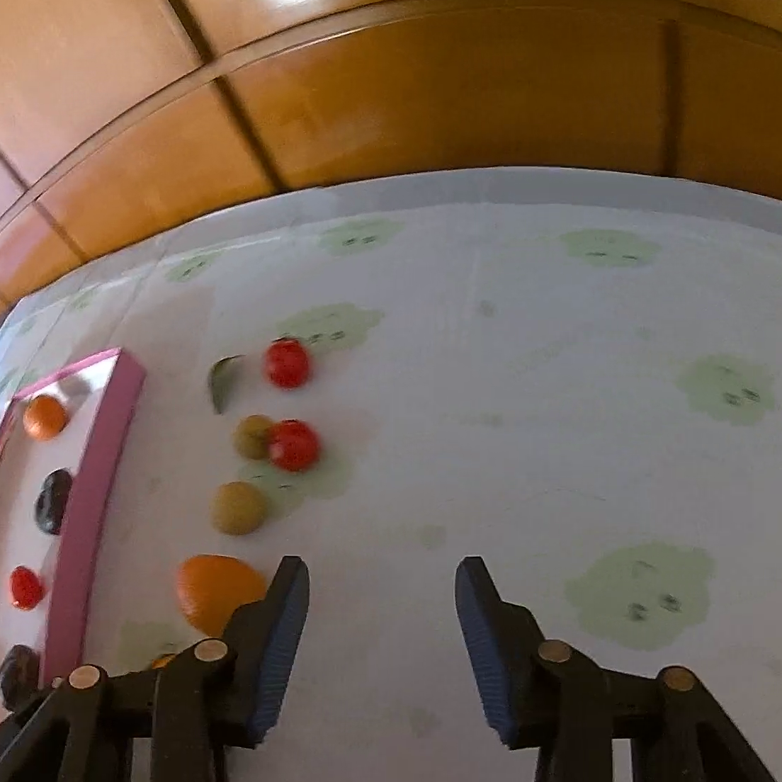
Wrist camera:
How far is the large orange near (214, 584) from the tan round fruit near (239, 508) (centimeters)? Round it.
5

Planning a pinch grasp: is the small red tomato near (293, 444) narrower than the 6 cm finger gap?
Yes.

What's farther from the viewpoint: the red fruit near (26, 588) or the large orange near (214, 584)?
red fruit

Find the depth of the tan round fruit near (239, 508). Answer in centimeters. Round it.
20

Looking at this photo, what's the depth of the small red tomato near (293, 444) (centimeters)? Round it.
21

